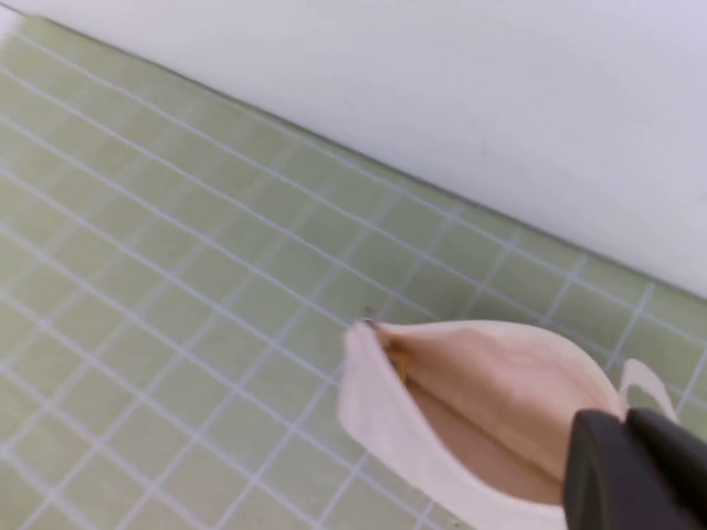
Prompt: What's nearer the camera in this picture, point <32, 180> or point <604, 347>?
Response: point <604, 347>

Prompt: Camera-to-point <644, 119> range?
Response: 348 mm

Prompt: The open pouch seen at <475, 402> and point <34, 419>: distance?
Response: 283 mm

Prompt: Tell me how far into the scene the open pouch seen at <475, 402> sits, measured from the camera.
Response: 406 mm

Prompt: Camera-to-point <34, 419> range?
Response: 436 mm

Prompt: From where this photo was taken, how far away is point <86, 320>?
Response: 471 mm

